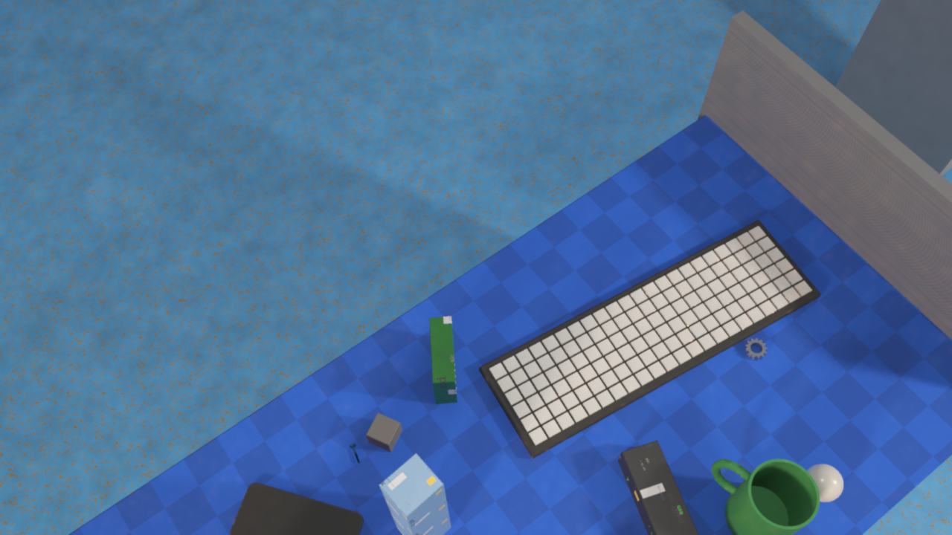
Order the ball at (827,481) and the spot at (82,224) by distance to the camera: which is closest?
the ball at (827,481)
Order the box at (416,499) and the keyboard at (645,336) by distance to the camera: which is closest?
the box
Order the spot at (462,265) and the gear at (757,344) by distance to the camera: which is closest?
the gear at (757,344)
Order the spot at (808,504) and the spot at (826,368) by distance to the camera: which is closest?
the spot at (808,504)
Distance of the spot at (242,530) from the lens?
102.1 centimetres
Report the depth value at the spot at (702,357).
110.8 centimetres
